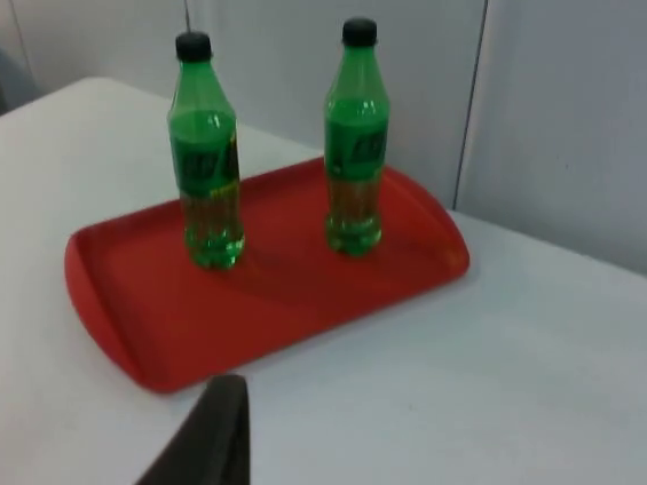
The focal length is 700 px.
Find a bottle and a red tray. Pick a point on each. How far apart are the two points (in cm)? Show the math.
Bottle: at (203, 129), depth: about 60.6 cm
Red tray: at (178, 324), depth: about 64.3 cm
Offset in the image plane: about 17.6 cm
Depth offset = 64.3 - 60.6 = 3.7 cm
Total distance = sqrt(offset in the image plane^2 + depth offset^2) = sqrt(17.6^2 + 3.7^2) = 18.0 cm
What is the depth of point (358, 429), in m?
0.547
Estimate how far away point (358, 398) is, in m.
0.571
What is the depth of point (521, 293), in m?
0.667
